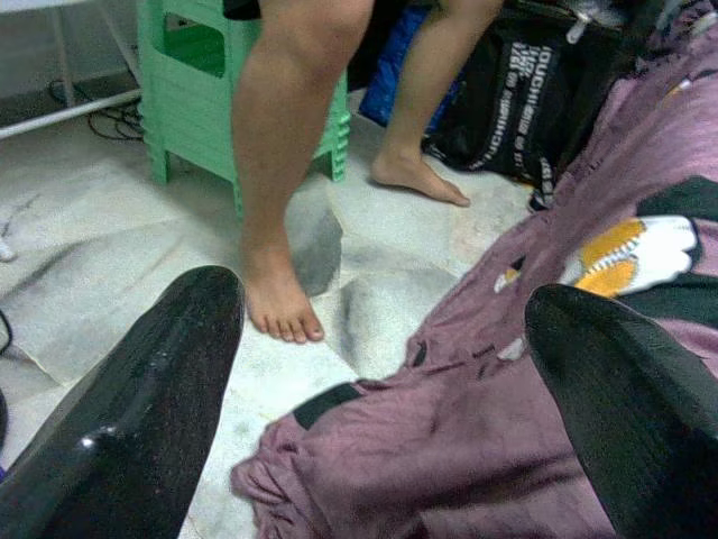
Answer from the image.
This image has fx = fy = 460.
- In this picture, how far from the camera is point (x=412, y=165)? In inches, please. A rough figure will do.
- 40 inches from the camera.
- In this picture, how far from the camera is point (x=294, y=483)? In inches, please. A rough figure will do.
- 21 inches from the camera.
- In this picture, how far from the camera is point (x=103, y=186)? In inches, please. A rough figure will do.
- 38 inches from the camera.
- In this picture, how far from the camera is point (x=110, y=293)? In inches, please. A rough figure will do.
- 30 inches from the camera.
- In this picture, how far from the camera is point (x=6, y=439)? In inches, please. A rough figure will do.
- 23 inches from the camera.
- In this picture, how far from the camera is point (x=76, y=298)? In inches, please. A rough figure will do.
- 30 inches from the camera.
